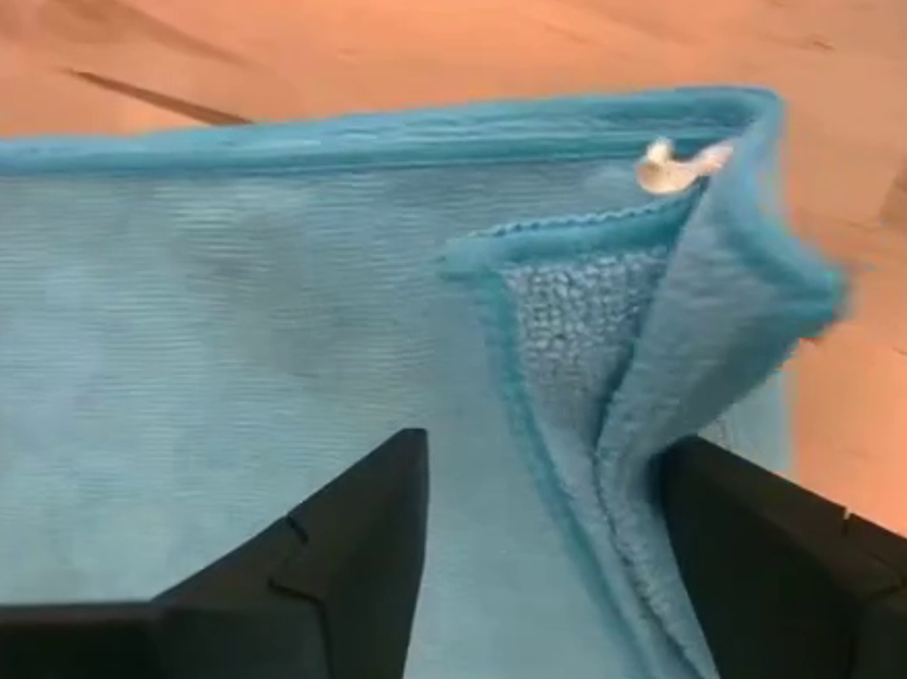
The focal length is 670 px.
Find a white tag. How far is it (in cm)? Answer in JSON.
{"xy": [663, 172], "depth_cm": 12.4}
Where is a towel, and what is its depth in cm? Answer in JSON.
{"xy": [154, 313], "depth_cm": 15.5}
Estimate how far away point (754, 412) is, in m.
0.14
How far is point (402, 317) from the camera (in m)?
0.14
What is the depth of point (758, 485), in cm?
8.4
